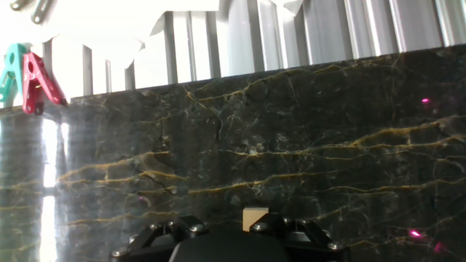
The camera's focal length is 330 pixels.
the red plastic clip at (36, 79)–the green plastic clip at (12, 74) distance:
2.9 cm.
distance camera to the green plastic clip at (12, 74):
30.5 cm.
